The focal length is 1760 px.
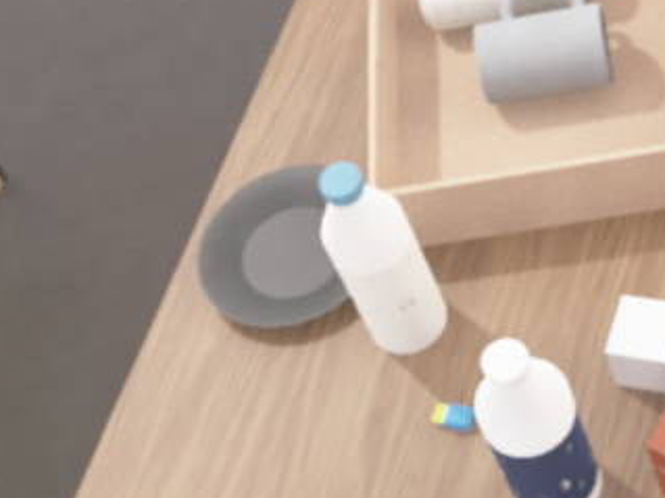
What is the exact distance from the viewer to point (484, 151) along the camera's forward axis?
1465 mm

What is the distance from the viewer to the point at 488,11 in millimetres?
1507

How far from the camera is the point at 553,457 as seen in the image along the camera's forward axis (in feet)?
3.881

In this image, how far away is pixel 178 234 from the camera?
8.563 ft

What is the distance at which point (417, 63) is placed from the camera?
1541mm

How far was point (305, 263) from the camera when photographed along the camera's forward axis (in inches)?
57.20

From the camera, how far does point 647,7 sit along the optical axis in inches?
59.10

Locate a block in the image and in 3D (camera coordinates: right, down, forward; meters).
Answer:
(651, 344), at (0.230, 0.070, 1.263)

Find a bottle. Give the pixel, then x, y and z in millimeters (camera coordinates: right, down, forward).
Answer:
(380,261), at (35, 9, 1280)
